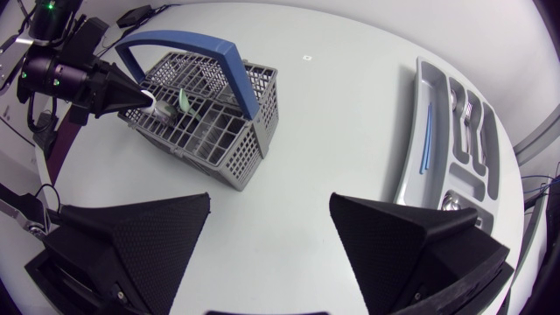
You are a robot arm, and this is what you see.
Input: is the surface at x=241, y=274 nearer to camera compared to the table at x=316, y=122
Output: Yep
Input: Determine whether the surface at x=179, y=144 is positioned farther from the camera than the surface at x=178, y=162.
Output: Nope
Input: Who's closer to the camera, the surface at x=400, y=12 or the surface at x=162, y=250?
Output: The surface at x=162, y=250 is closer to the camera.
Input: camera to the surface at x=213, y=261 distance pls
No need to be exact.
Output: About 10 inches from the camera.
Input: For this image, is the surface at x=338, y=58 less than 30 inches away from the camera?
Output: Yep
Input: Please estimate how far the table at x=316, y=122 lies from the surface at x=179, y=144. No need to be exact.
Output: Around 9 inches, point to point.
